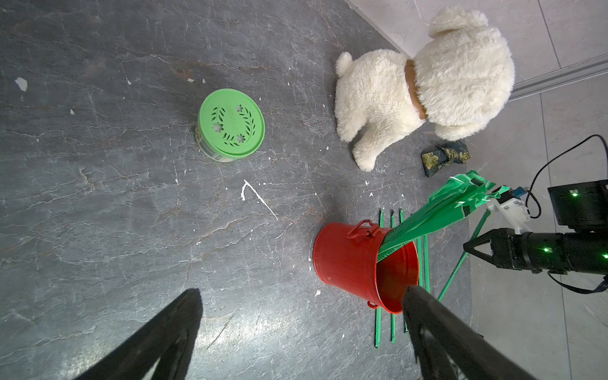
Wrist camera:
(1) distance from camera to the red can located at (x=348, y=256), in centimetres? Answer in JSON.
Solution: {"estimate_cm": 26.6}
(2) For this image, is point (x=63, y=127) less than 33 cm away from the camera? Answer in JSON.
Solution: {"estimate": true}
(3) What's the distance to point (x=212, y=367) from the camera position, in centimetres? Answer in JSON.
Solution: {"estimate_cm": 23.5}
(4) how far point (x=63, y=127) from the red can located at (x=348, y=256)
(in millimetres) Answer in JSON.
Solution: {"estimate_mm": 308}
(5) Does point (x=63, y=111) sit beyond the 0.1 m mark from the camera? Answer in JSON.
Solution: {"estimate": true}
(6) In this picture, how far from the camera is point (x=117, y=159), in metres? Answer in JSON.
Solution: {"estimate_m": 0.203}
